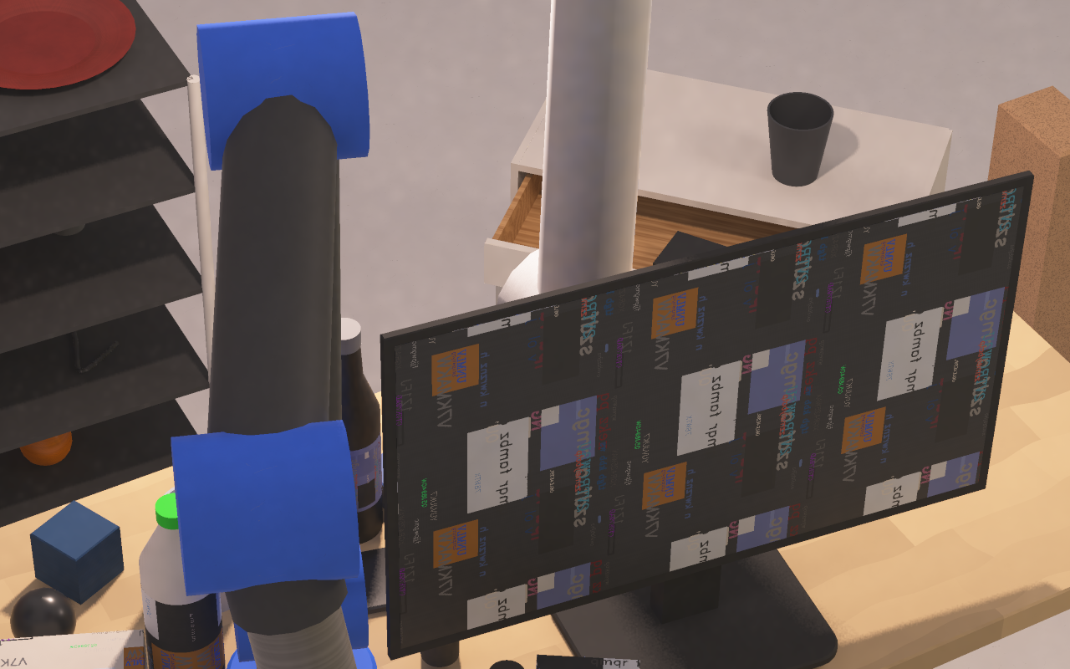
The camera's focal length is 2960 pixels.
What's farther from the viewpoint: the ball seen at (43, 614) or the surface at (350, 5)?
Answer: The surface at (350, 5)
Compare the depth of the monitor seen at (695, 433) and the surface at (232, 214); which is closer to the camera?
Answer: The surface at (232, 214)
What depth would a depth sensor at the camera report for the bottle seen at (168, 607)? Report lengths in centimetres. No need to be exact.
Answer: 245 cm
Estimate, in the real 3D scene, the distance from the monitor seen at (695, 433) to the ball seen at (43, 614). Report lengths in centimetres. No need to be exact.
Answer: 58 cm
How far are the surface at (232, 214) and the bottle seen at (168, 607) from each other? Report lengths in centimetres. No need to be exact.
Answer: 62 cm
